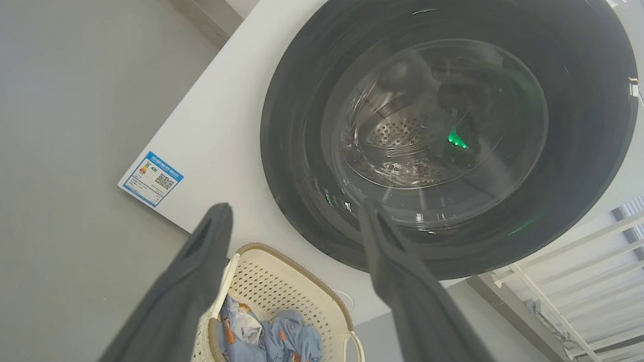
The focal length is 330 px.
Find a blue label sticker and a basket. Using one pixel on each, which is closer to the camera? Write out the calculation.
Blue label sticker: at (155, 178), depth ≈ 52.1 cm
Basket: at (268, 282), depth ≈ 59.4 cm
Compare the depths: 52.1 < 59.4
Closer: blue label sticker
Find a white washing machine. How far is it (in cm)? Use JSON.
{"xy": [462, 72], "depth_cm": 41.7}
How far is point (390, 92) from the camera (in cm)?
44.5
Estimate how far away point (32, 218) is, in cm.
44.4
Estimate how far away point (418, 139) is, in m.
0.49
